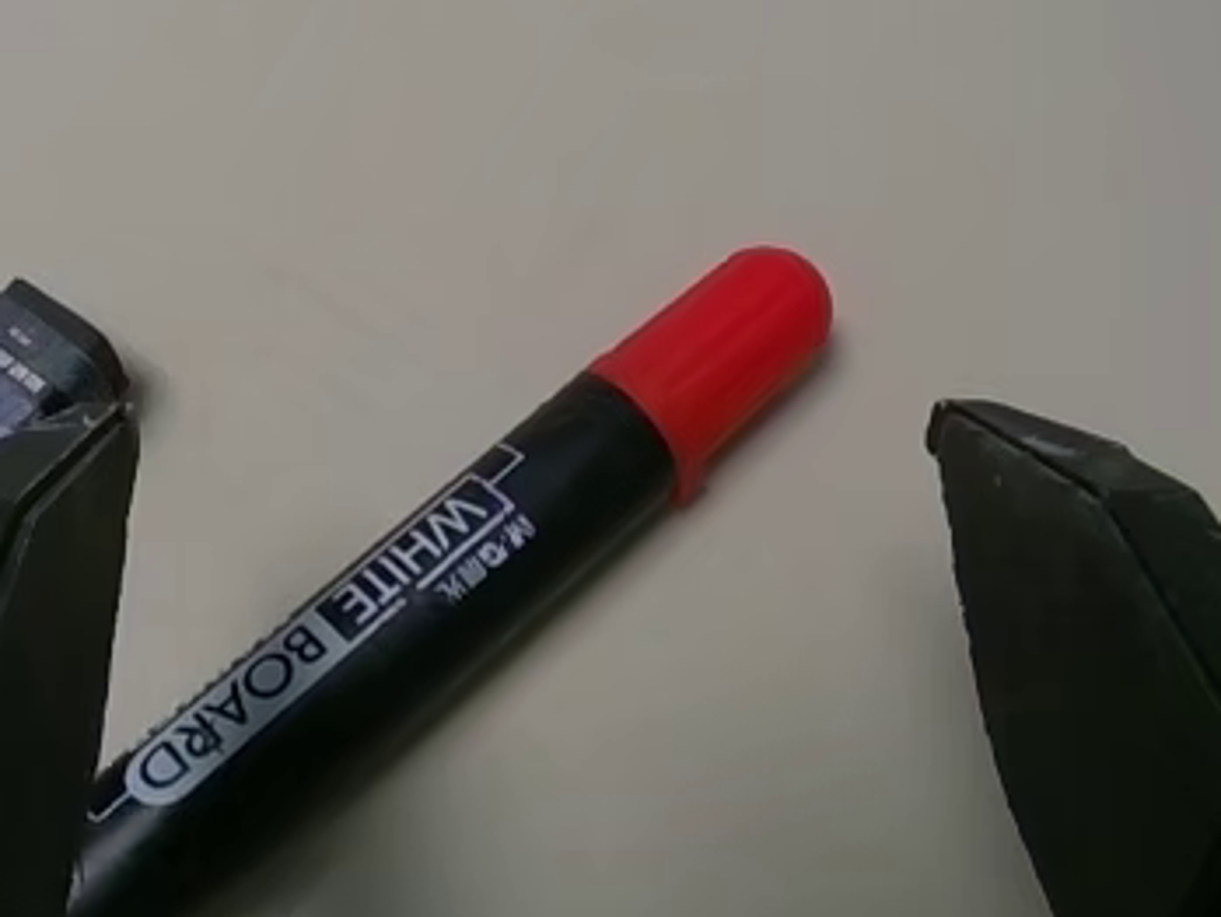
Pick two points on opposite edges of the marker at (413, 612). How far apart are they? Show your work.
Physical size ≈ 1.8 cm
Opposite edges: (364, 554), (468, 677)
Size in pixels = √((468 - 364)² + (677 - 554)²) = 161 px
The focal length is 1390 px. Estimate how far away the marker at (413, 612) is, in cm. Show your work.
Depth = focal length · physical size / size in pixels = 1390 · 1.8 / 161 = 15.5 cm
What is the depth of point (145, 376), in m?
0.176
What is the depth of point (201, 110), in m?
0.190
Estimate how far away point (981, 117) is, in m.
0.186
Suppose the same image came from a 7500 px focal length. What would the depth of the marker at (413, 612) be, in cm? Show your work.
Depth = focal length · physical size / size in pixels = 7500 · 1.8 / 161 = 83.9 cm
